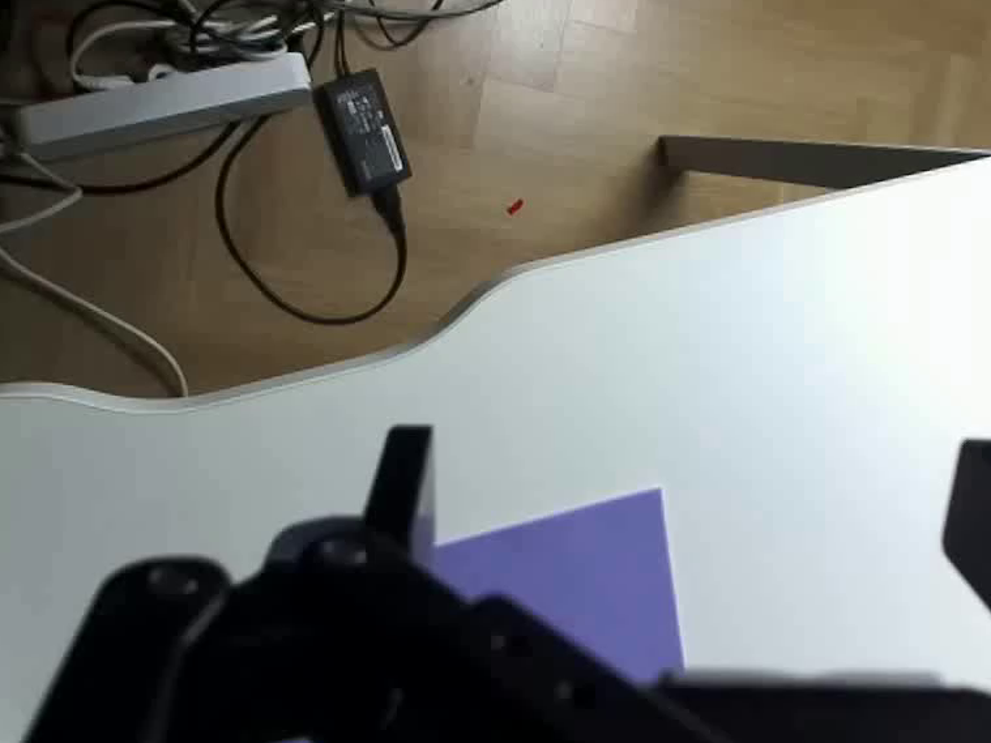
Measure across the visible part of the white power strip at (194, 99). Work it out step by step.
Physical size ≈ 29.3 cm
Opposite edges: (20, 138), (308, 74)
Size in pixels = √((308 − 20)² + (138 − 74)²) = 295 px
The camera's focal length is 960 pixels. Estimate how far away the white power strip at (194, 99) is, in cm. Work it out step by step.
Distance from the camera = focal length × physical size ÷ size in pixels = 960 × 29.3 ÷ 295 = 95.3 cm
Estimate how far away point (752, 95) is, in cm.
133.2
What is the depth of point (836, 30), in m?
1.346
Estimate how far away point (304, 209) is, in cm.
120.7
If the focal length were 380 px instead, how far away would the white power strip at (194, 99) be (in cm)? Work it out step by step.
Distance from the camera = focal length × physical size ÷ size in pixels = 380 × 29.3 ÷ 295 = 37.7 cm
